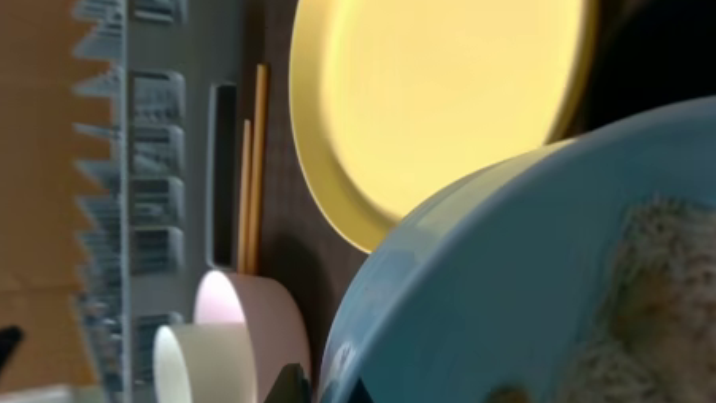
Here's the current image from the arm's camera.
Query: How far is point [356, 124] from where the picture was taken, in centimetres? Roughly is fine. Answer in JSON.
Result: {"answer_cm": 28}
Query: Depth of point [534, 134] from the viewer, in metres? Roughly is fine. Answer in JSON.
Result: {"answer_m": 0.18}
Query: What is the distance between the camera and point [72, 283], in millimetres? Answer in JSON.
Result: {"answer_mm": 913}
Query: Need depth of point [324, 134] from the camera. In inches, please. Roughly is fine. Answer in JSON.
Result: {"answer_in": 12}
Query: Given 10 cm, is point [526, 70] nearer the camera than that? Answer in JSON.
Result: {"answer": false}
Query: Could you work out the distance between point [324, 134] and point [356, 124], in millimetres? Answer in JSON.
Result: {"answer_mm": 26}
